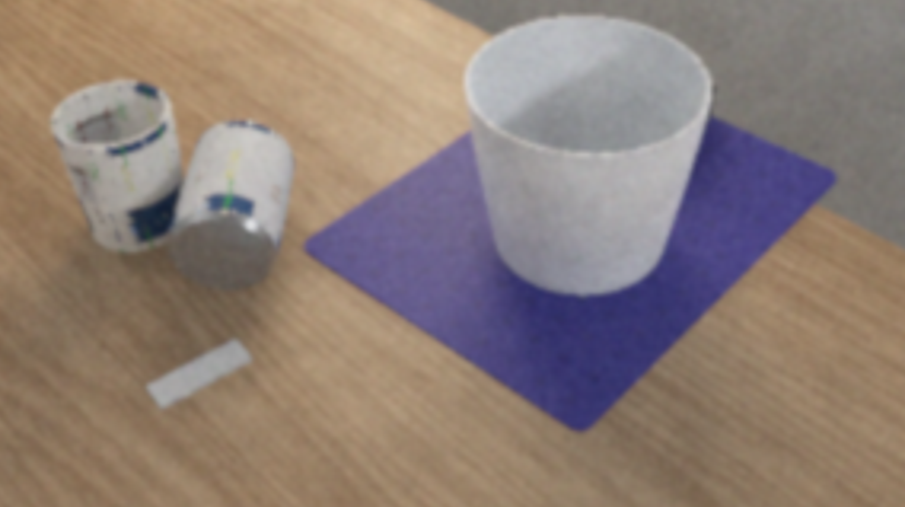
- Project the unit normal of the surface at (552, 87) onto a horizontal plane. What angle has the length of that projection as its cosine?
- Approximately 8°.
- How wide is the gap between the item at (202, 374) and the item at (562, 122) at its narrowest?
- Approximately 0.188 meters.
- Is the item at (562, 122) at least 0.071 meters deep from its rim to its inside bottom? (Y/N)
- Y.
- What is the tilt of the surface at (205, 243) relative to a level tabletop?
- Approximately 90°.
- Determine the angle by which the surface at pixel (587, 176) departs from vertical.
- Approximately 6°.
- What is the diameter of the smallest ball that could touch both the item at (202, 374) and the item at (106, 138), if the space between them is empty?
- Approximately 0.121 meters.
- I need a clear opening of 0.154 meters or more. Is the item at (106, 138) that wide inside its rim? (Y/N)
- N.
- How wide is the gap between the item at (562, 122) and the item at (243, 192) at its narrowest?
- Approximately 0.143 meters.
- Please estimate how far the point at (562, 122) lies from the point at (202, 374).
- Approximately 0.320 meters.
